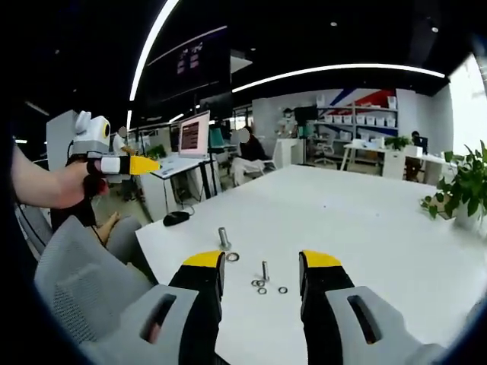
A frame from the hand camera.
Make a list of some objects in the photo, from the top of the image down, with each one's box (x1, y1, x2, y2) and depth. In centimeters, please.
- white storage bin: [366, 116, 375, 125], 393.7 cm
- white storage bin: [343, 116, 352, 125], 451.1 cm
- white office chair: [314, 133, 336, 164], 453.6 cm
- green potted plant: [146, 144, 167, 160], 275.8 cm
- black computer mouse: [163, 211, 190, 227], 55.1 cm
- metal bolt: [218, 227, 231, 251], 40.9 cm
- metal washer: [226, 252, 240, 262], 37.8 cm

